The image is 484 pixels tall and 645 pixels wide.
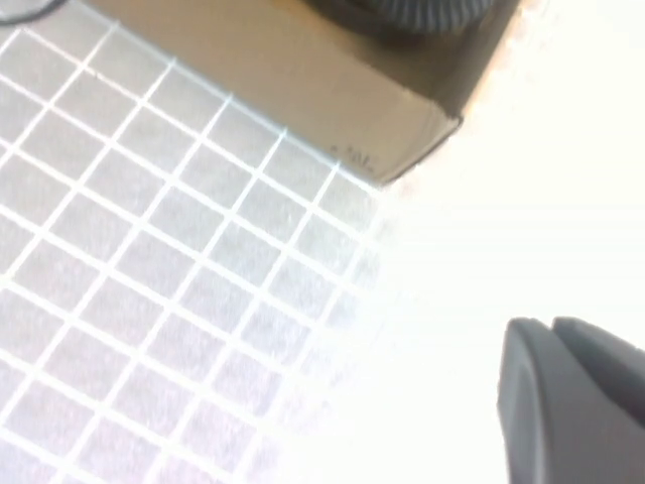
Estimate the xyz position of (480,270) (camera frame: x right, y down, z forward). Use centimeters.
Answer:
(13.2, 1.7, 48.2)

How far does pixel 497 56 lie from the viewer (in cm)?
37.6

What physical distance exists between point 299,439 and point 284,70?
24.6 centimetres

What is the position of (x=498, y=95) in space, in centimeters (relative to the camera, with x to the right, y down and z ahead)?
(15.9, -13.4, 52.8)

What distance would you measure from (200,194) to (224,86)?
86 millimetres

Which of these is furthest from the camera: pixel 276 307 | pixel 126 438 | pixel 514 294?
pixel 514 294

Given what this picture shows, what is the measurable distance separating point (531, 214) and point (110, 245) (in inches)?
13.15

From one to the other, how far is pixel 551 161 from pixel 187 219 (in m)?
0.315

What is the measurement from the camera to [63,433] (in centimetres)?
37.5

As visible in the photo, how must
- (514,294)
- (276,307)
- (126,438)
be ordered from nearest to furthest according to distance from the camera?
(126,438)
(276,307)
(514,294)

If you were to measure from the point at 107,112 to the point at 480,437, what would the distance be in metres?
0.357

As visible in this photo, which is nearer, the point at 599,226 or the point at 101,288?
the point at 101,288

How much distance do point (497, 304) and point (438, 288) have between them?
0.050 meters

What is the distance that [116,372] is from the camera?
1.285 feet

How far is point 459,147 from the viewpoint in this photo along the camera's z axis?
504mm

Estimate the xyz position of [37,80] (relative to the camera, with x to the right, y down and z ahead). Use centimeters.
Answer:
(-19.2, -11.7, 42.4)

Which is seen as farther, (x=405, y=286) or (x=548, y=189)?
(x=548, y=189)

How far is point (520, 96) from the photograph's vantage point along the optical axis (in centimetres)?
53.4

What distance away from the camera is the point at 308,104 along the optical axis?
0.416 m

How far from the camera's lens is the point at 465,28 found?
523 mm

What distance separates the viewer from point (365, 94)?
14.74 inches

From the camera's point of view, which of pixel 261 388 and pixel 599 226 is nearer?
pixel 261 388

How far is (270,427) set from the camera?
1.344ft
